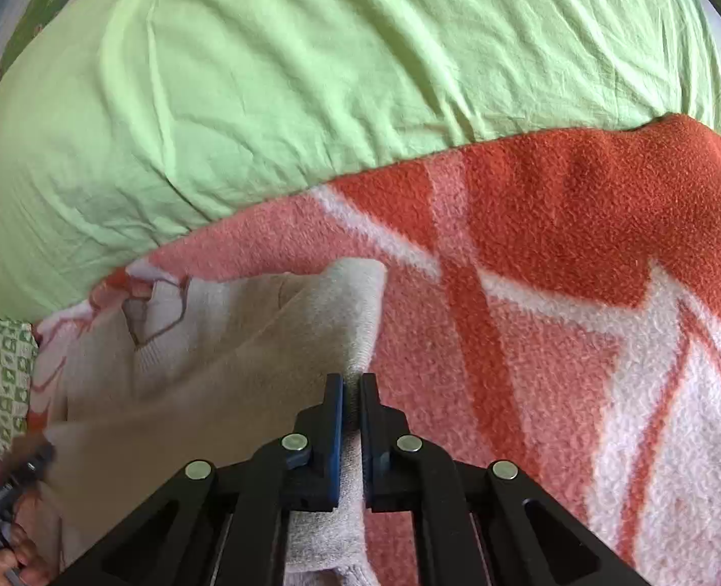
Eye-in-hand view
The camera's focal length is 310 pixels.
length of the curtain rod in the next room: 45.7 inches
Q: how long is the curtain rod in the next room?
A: the curtain rod is 45.7 inches long.
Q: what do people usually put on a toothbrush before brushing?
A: a bit of toothpaste
Q: Can you estimate how far the sweater at column 229, row 353 is from the blanket at column 580, row 332? No need to be exact. Answer in a sentence.
A: The estimated distance from the sweater at column 229, row 353 to the blanket at column 580, row 332 is 25 centimeters.
Q: Guess how far the sweater at column 229, row 353 is from the lens. No need to be exact. Answer in a sentence.
A: From the lens, the sweater at column 229, row 353 is about 22 centimeters away.
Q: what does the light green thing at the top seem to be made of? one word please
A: fabric
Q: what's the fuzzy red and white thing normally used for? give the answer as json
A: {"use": "keeping warm in bed"}
Q: What's the depth of the blanket at column 580, row 332 in this frame? No need to be exact. Answer in a sentence.
A: The blanket at column 580, row 332 appears at a camera distance of 15 centimeters.
Q: Looking at this photo, what's the depth of the surface at column 481, row 325? No need to be exact. Answer in a sentence.
A: The camera sees the surface at column 481, row 325 at a depth of 18 centimeters.
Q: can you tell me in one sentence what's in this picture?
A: a black gripper is holding part of a grey-beige garment that's lying on a red and white blanket, with light green fabric behind it.
